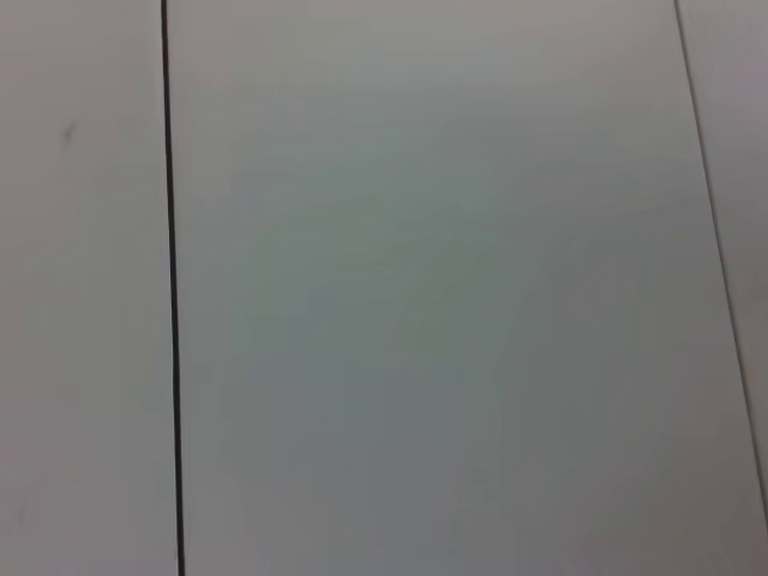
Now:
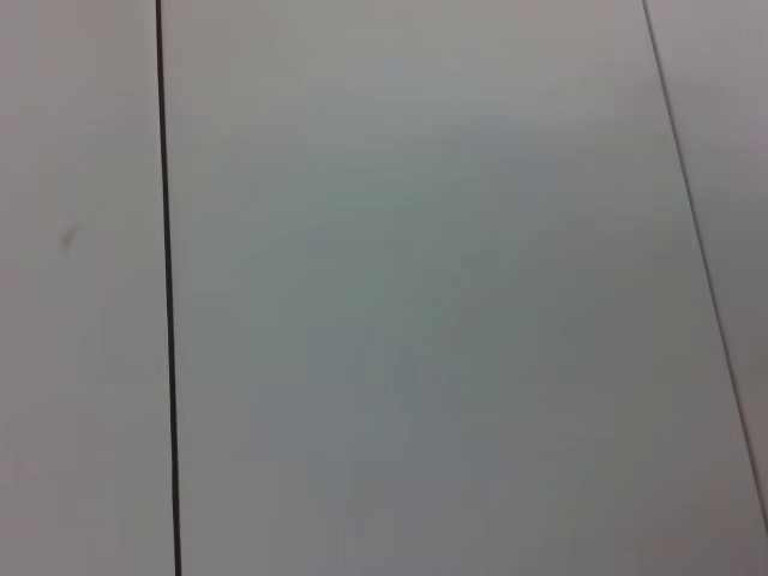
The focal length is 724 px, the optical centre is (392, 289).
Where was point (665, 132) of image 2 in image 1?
[676, 55]
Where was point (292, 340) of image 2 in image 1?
[294, 249]
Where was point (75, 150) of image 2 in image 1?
[75, 47]
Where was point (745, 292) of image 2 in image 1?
[748, 220]
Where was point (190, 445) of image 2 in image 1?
[191, 347]
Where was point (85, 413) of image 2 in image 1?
[87, 311]
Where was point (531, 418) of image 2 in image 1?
[528, 335]
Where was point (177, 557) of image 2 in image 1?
[178, 454]
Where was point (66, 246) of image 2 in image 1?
[67, 144]
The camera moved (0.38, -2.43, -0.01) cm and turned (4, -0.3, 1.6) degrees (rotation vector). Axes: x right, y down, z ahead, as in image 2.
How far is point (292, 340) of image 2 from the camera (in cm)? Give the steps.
Same point in image 1: (294, 249)
Lens distortion: small
With the camera's turn undone = (294, 249) rotated by (-4, 0.3, -1.6) degrees = (298, 302)
Shift in y = 302 - 340 = -38 px
Pixels from centre = 302 - 289 = 13 px
Depth = (focal length * move down - pixels from centre * move ahead) / shift = (724 * (-2.43) - 13 * (-0.01)) / (-38) = (-1759.32 - (-0.13)) / (-38) = -1759.19 / (-38) = 46.3 cm
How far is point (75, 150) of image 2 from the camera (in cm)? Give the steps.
Same point in image 1: (75, 47)
Lens distortion: small
With the camera's turn undone = (75, 47) rotated by (-4, 0.3, -1.6) degrees = (80, 111)
Shift in y = 111 - 150 = -39 px
Pixels from centre = 111 - 289 = -178 px
Depth = (focal length * move down - pixels from centre * move ahead) / shift = (724 * (-2.43) - (-178) * (-0.01)) / (-39) = (-1759.32 - 1.78) / (-39) = -1761.1 / (-39) = 45.2 cm
